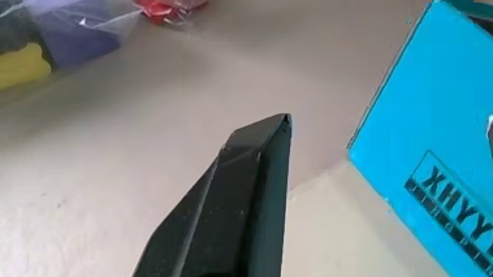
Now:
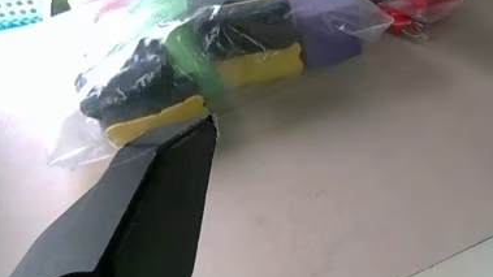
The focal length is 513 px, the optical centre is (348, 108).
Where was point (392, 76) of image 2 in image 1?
[151, 68]
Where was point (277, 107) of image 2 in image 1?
[20, 116]
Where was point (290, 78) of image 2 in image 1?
[37, 82]
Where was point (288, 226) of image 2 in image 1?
[20, 246]
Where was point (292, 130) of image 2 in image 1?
[34, 139]
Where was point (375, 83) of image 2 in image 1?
[132, 78]
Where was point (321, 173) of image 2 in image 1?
[64, 182]
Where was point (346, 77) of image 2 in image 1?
[101, 74]
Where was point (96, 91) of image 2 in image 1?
out of view
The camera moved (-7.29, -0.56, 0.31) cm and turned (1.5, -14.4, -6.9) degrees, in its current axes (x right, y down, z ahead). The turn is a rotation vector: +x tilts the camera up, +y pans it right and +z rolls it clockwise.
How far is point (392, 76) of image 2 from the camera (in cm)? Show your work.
Match in image 1: (151, 68)
Lens distortion: small
With the camera's turn undone = (151, 68) rotated by (-1.5, 14.4, 6.9) degrees = (293, 69)
Shift in x = 293 - 392 = -99 px
Pixels from centre = 293 - 348 = -55 px
Depth = (focal length · move right - pixels from centre · move ahead) / shift = (513 · (-7.29) - (-55) · 0.31) / (-99) = (-3739.77 - (-17.05)) / (-99) = -3722.72 / (-99) = 37.6 cm
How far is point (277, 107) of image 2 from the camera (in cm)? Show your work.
Match in image 1: (20, 116)
Lens distortion: too large to triangulate
Depth by eye ≈ 36.1 cm
